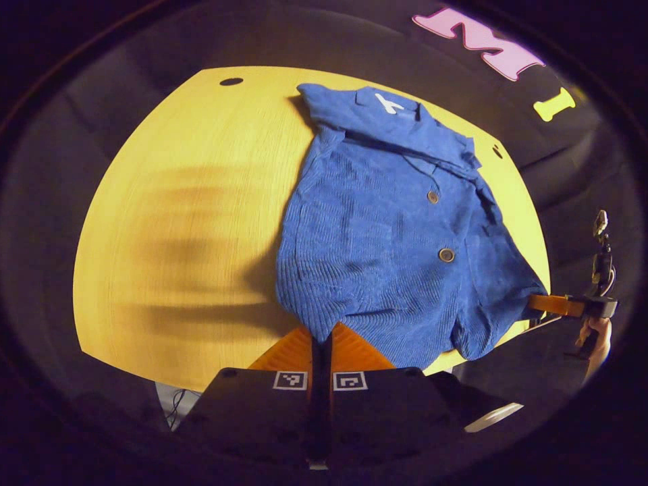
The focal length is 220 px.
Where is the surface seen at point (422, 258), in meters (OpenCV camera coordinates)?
(0.131, 0.023, 0.264)

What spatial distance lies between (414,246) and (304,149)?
215 millimetres

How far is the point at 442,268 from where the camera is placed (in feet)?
0.84

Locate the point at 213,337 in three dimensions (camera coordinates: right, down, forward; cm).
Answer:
(-12.8, 12.4, 20.5)

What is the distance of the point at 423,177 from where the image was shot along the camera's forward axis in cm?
31.5

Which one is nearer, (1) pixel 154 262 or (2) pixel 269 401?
(2) pixel 269 401

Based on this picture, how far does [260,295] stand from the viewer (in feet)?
0.75

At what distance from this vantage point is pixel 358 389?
0.214ft

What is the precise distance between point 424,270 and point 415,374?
0.683 ft

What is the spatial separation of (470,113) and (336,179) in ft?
1.70

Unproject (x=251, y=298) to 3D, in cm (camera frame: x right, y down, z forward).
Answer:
(-8.2, 7.1, 22.6)

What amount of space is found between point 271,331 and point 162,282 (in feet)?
0.49

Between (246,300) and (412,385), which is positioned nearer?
(412,385)

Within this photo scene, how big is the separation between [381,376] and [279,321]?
17.5cm

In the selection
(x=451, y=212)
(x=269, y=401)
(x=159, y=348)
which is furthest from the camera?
(x=451, y=212)

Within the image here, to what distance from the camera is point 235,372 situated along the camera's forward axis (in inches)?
2.85

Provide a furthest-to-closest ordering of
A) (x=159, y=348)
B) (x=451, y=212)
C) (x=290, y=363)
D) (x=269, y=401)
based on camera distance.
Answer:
(x=451, y=212) > (x=159, y=348) > (x=290, y=363) > (x=269, y=401)

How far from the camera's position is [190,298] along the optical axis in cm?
20.9

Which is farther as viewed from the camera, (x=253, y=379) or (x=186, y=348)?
(x=186, y=348)

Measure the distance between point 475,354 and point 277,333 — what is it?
0.965 feet

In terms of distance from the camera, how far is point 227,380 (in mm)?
66

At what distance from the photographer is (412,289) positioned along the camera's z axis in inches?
9.52

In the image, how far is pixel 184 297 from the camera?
8.17 inches
